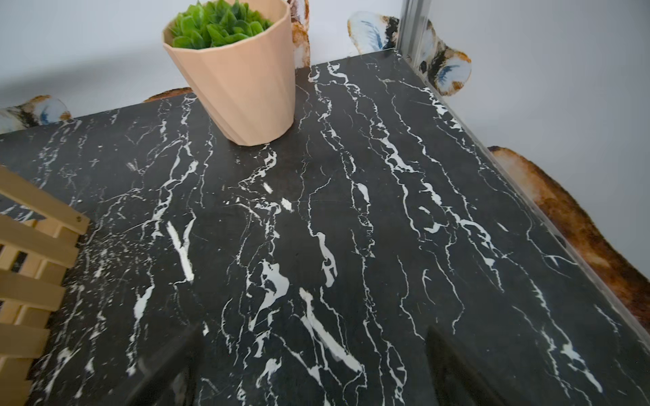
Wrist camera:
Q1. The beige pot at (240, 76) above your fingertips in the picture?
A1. yes

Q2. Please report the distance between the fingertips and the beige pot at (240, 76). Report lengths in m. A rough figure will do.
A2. 0.23

